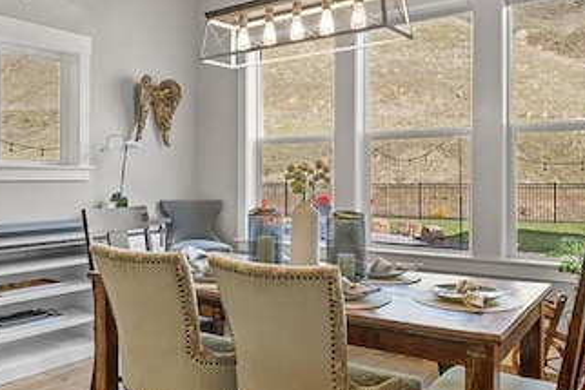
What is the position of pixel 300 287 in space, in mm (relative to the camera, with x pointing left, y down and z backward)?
(-21, 267, -1741)

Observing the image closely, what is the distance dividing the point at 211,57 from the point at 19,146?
187 centimetres

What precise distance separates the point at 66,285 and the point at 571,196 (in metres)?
3.25

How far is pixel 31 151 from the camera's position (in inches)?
162

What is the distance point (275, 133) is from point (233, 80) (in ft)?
1.96

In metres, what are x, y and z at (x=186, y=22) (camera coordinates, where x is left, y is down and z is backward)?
(0.95, -1.53, -5.22)

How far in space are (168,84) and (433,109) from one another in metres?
2.16

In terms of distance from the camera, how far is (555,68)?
3812mm

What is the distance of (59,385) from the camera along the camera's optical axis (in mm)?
3432

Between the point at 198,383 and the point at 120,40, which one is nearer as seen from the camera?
the point at 198,383

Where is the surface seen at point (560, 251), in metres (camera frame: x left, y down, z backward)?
(-1.61, 0.34, -3.70)

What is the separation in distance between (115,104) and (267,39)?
228 centimetres

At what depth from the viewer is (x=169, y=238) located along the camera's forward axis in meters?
4.86

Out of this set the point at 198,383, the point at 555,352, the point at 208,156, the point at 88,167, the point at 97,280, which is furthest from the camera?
the point at 208,156

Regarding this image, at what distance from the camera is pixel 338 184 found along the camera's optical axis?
15.0ft

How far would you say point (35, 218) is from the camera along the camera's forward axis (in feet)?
13.2

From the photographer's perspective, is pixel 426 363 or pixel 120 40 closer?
pixel 426 363

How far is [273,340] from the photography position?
1.86 metres

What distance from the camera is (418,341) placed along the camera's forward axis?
75.7 inches

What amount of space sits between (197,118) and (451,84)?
2.29m

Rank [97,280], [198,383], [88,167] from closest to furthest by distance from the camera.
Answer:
[198,383] → [97,280] → [88,167]

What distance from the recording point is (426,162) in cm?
428

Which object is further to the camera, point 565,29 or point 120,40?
point 120,40
